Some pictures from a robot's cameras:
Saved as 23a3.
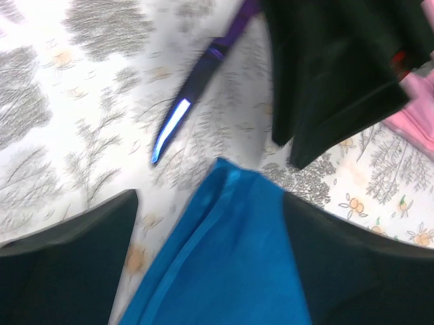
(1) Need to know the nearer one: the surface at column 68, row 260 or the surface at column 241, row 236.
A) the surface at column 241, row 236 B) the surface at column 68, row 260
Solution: B
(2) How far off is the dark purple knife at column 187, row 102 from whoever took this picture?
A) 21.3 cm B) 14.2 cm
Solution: A
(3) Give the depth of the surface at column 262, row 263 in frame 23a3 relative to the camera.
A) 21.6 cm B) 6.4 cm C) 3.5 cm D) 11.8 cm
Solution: A
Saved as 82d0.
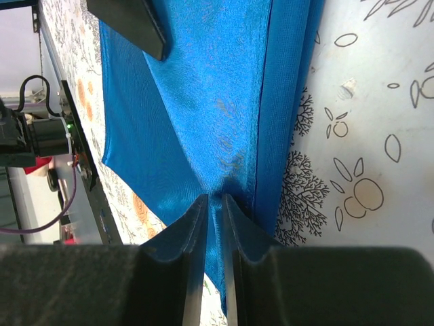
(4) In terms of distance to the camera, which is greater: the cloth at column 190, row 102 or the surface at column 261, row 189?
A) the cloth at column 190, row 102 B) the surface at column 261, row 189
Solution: A
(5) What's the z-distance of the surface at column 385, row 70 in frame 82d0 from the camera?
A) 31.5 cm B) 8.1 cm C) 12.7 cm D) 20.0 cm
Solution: B
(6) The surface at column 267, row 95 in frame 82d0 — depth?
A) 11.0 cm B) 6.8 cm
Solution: A
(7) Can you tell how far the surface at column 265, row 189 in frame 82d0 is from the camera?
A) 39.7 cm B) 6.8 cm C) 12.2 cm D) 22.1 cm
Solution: C
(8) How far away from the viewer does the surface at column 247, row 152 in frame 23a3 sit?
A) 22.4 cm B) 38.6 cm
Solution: A
